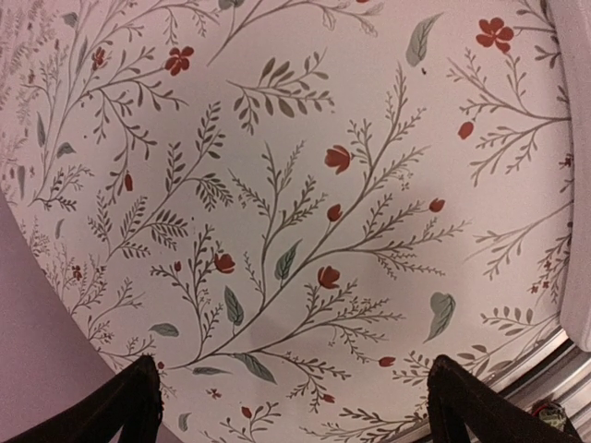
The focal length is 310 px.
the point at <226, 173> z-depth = 156 mm
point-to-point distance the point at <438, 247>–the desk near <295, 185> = 73 mm
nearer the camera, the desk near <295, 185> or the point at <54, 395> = the desk near <295, 185>
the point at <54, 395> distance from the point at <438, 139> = 334 mm
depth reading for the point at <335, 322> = 154 mm
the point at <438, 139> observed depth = 126 mm
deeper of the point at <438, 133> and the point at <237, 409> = the point at <237, 409>
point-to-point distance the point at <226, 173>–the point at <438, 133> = 103 mm
